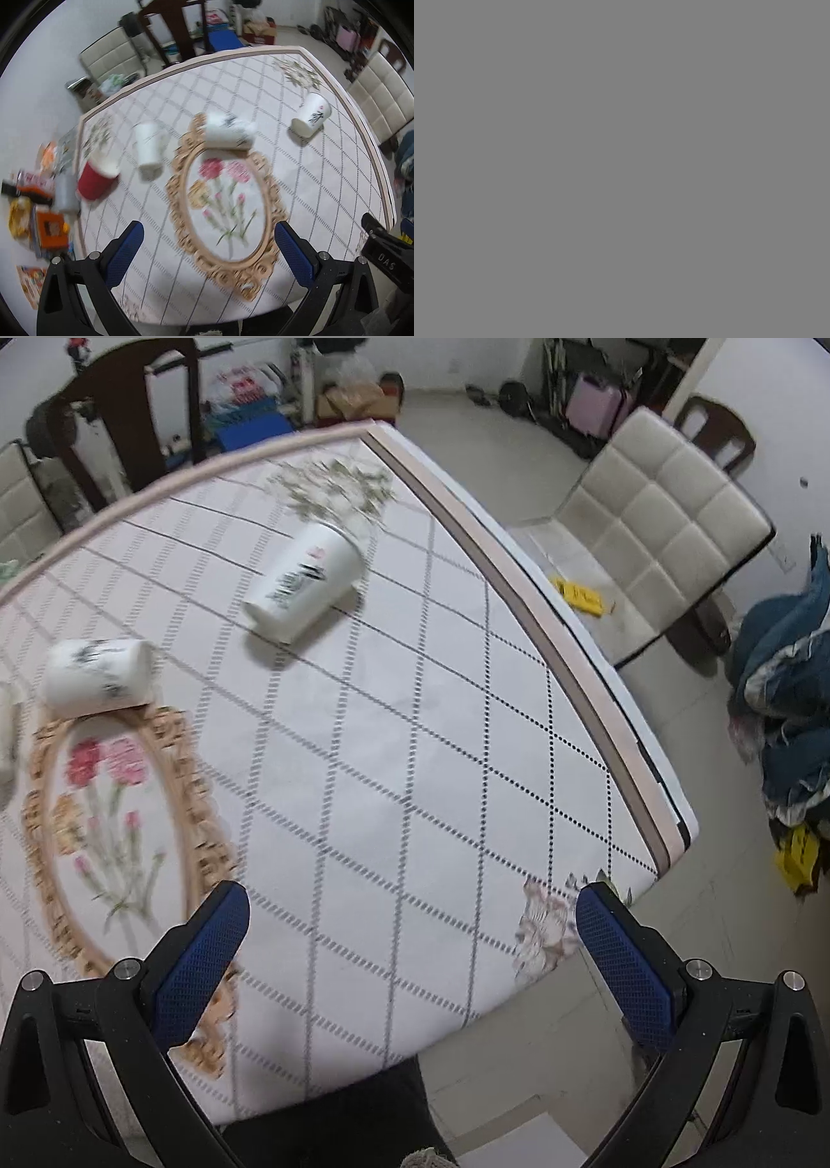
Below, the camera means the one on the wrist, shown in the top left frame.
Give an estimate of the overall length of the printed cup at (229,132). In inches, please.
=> 3.7 inches
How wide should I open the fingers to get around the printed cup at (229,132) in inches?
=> 2.6 inches
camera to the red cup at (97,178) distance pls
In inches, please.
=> 11.4 inches
